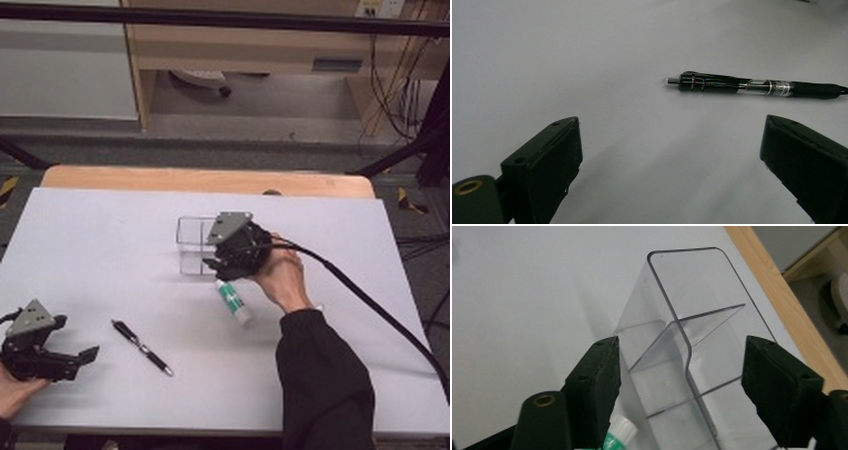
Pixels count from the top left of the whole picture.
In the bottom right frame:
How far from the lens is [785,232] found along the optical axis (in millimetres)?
1237

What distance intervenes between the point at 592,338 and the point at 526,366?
0.181 feet

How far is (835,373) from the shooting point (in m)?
0.337

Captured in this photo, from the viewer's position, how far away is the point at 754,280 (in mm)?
326

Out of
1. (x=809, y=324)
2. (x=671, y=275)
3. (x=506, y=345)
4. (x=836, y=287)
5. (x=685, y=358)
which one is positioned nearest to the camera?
(x=685, y=358)

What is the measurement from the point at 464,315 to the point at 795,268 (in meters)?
1.467

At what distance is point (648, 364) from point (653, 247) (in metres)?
0.171

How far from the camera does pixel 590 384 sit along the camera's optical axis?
6.9cm

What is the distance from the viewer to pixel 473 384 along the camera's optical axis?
6.76 inches

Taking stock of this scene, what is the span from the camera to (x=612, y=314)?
23.2 centimetres

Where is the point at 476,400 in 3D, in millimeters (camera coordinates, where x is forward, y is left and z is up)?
(168, 117, -43)

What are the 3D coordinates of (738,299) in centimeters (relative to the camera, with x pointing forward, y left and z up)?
(16.0, -6.0, 2.6)

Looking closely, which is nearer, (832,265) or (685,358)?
(685,358)

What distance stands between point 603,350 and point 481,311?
0.158 m

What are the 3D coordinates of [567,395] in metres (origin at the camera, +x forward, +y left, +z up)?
(0.070, 0.024, -0.017)

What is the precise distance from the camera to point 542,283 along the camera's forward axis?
0.222 metres

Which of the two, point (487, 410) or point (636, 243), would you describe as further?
point (636, 243)

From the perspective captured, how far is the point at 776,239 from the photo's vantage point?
1.291m

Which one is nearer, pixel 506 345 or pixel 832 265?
pixel 506 345

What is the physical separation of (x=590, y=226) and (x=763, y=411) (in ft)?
0.855

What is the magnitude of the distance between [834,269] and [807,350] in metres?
1.689

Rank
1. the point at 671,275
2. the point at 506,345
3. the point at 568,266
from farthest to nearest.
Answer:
the point at 568,266 → the point at 506,345 → the point at 671,275

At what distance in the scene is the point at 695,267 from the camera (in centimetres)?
17.0
